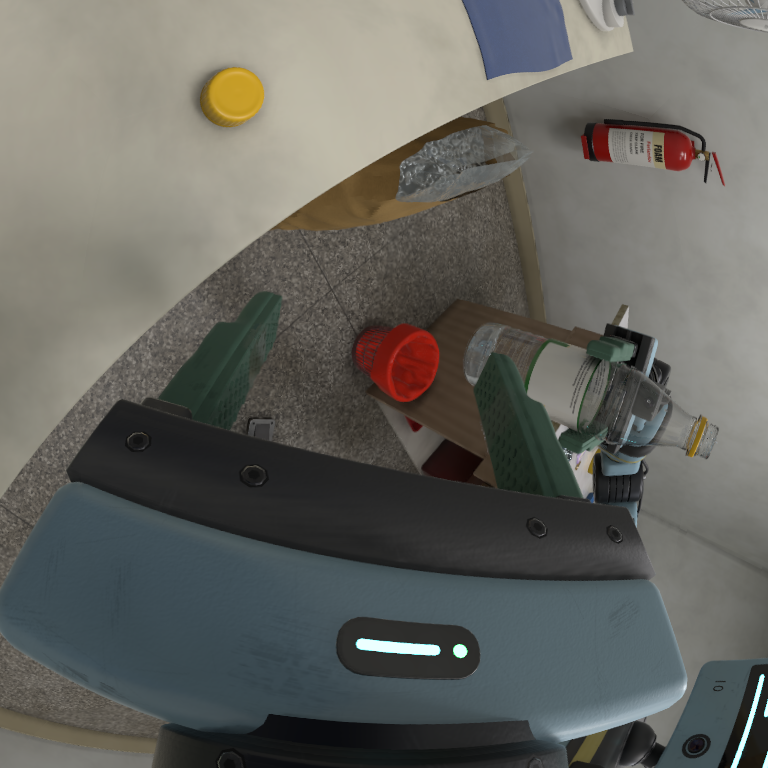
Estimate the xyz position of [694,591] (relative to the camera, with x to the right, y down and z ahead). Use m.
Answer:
(2.367, 1.582, 2.028)

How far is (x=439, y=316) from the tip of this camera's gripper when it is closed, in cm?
152.7

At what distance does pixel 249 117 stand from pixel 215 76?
0.094ft

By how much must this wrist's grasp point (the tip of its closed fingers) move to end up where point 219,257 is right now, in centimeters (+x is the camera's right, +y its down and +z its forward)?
(-8.5, -5.0, 3.3)

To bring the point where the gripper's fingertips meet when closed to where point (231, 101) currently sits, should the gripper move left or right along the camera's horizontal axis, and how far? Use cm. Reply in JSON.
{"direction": "left", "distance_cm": 7.3}

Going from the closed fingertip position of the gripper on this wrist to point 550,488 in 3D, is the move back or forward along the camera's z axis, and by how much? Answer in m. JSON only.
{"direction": "back", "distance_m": 0.057}

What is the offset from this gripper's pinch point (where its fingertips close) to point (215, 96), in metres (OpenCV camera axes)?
(-0.079, -0.119, -0.014)

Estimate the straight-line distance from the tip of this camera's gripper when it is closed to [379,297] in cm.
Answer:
126.3

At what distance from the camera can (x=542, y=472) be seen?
0.326 ft

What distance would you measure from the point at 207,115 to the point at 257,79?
0.100 ft

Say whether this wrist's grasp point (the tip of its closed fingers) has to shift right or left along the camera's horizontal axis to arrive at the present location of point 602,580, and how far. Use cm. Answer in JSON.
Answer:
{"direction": "right", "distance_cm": 4.1}

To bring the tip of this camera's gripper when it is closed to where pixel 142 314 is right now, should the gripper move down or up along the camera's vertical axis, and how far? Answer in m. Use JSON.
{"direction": "up", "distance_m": 0.019}

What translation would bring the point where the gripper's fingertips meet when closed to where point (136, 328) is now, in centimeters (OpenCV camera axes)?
(-12.3, -1.2, 1.5)

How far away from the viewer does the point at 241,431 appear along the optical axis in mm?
1181

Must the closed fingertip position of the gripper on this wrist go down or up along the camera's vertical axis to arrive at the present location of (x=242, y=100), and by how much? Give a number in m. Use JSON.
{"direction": "up", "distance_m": 0.122}

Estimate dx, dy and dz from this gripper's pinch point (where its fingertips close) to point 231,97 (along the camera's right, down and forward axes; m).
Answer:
(-0.073, -0.122, -0.009)

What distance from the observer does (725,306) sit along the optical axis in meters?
1.187

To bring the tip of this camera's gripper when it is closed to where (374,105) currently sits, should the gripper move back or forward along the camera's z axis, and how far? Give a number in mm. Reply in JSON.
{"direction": "forward", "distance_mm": 55}

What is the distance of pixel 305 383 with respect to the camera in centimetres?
129.2

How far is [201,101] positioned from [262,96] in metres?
0.031
